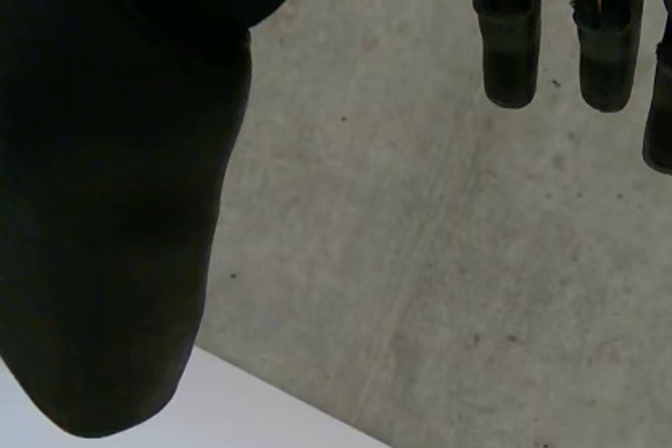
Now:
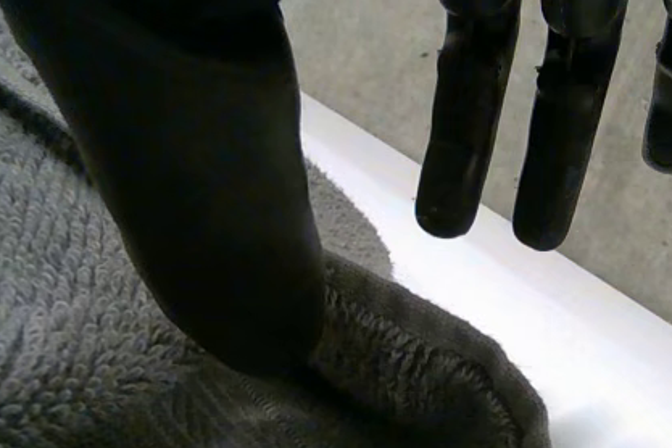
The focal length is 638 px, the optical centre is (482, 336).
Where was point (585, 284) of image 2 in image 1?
out of view
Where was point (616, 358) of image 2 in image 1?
out of view
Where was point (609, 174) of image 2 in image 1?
[402, 371]
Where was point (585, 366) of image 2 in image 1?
out of view
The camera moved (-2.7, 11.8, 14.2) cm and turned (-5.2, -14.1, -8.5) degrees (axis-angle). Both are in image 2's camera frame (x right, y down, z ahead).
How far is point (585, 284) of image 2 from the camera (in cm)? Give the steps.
Same point in image 1: out of view, so can't triangulate
Depth by eye ≈ 53.8 cm
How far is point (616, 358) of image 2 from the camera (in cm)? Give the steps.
Same point in image 1: out of view, so can't triangulate
Depth by eye ≈ 41.9 cm
